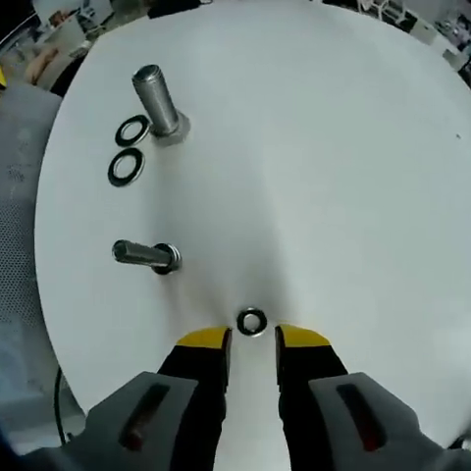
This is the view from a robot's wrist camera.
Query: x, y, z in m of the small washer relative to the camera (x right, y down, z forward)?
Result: (0.004, 0.056, 0.127)
